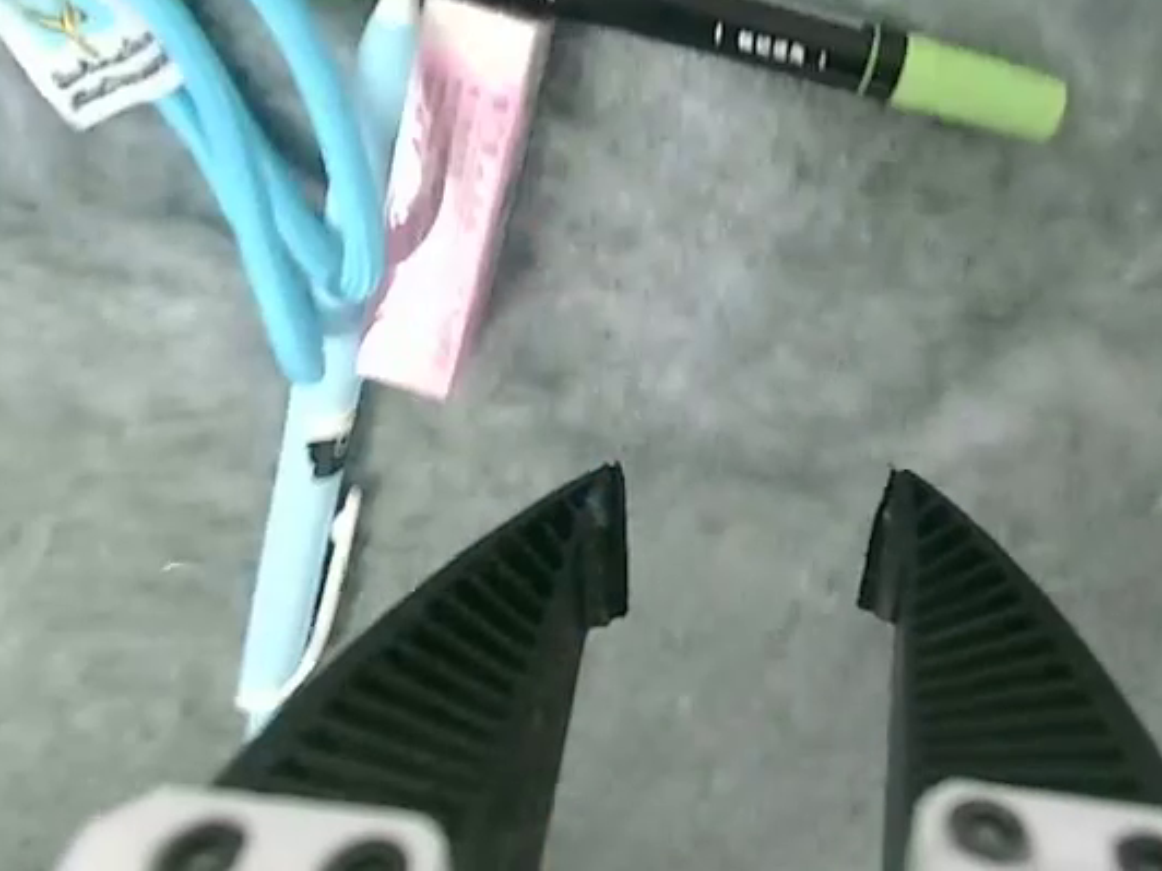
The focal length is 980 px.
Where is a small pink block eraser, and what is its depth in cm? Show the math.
Location: (451, 184)
Endpoints: (402, 387), (489, 10)
Span in pixels = √((489 − 402)² + (387 − 10)²) = 387 px
True span ≈ 6.6 cm
Distance = focal length × true span ÷ span in pixels = 980 × 6.6 ÷ 387 = 16.7 cm
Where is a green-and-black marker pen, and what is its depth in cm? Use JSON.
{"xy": [654, 1], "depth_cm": 15.4}
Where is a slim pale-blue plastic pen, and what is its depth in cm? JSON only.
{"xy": [304, 522], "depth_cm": 19.1}
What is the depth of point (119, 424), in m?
0.192
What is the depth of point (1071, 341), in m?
0.182
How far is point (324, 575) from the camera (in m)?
0.200
